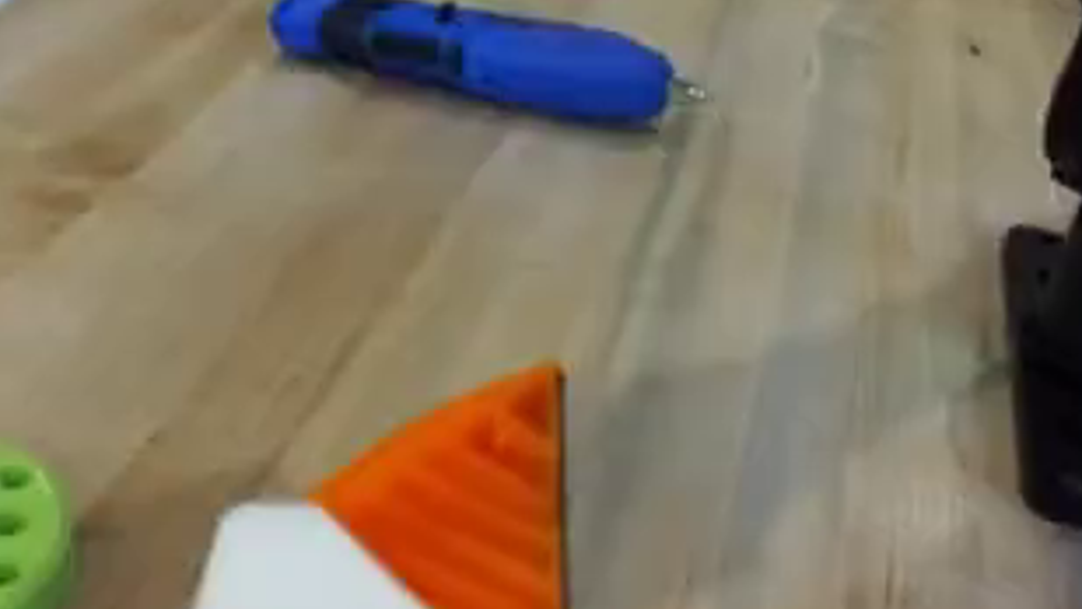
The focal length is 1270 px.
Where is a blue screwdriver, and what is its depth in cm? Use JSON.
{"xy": [562, 71], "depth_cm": 61.8}
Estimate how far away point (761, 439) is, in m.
0.456
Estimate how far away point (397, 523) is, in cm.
13.3
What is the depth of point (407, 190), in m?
0.568
